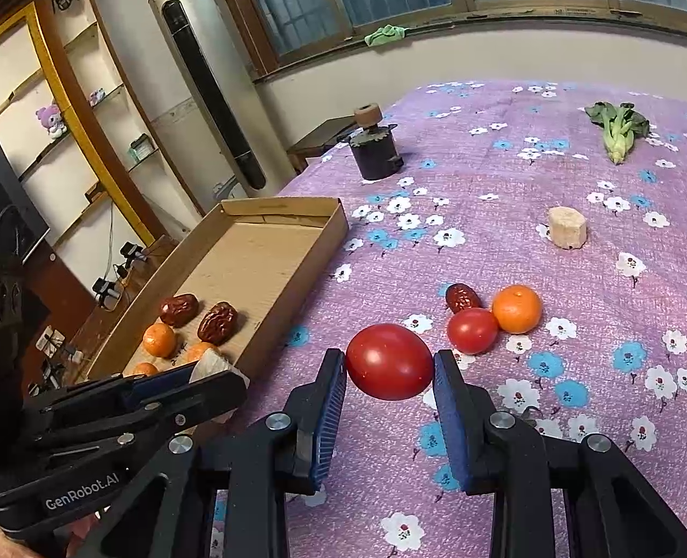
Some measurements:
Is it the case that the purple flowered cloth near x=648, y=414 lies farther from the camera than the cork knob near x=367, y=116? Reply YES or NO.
NO
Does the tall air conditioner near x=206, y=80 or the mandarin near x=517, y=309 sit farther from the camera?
the tall air conditioner
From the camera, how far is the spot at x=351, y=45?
1310 mm
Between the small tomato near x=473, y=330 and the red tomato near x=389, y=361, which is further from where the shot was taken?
the small tomato
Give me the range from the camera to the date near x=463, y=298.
214 mm
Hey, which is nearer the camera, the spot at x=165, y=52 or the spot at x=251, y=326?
the spot at x=251, y=326
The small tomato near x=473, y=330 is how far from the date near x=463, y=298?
32 mm
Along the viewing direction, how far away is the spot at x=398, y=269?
284 mm
